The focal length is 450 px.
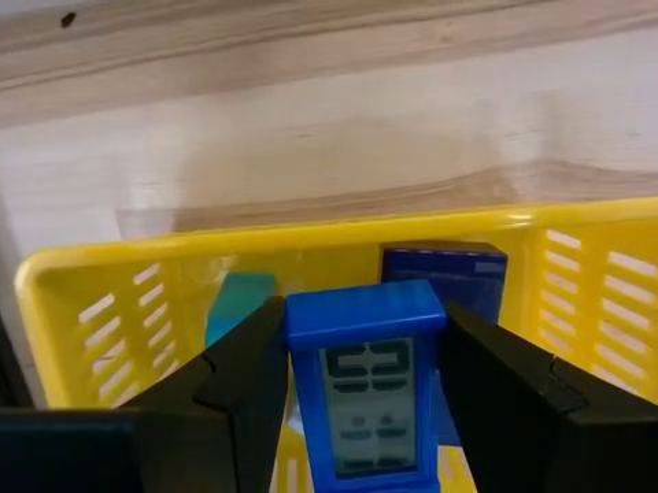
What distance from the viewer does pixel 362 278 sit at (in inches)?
5.99

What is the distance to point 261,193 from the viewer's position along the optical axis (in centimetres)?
14.4

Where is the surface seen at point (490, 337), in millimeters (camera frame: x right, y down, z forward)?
(30, 17, 84)

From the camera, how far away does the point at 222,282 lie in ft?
0.47

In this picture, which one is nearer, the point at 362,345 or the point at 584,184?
the point at 362,345

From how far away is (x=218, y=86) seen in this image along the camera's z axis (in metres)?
0.14

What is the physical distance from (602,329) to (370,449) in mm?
77

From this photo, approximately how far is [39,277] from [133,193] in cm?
5.6

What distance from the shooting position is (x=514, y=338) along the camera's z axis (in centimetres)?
8.4

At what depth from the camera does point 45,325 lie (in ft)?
0.31

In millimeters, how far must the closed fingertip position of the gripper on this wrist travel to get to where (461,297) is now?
30

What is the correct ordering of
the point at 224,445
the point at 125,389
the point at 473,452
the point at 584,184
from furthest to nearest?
1. the point at 584,184
2. the point at 125,389
3. the point at 473,452
4. the point at 224,445

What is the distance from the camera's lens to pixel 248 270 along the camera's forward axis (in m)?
0.15

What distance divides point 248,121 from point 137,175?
40 millimetres

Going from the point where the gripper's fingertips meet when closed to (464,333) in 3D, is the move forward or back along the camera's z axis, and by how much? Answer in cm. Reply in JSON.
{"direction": "back", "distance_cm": 2.1}

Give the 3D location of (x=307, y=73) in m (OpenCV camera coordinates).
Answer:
(-0.007, -0.052, 0.134)

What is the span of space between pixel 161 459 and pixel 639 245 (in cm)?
12.0

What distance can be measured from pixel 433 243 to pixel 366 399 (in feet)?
0.16

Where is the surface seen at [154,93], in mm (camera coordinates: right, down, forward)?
(-53, -47, 135)

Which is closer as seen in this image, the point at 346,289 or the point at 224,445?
the point at 224,445

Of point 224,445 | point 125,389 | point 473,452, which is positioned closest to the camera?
point 224,445

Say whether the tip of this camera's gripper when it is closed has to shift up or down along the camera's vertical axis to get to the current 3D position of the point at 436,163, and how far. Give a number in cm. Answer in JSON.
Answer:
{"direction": "up", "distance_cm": 4.7}

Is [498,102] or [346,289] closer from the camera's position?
[346,289]

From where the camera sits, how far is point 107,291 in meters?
0.12

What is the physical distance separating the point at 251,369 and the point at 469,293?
71 millimetres

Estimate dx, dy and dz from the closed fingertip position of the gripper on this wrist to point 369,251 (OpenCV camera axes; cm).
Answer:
(0.5, -1.8, 4.0)

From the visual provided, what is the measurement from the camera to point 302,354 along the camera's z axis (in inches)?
3.65
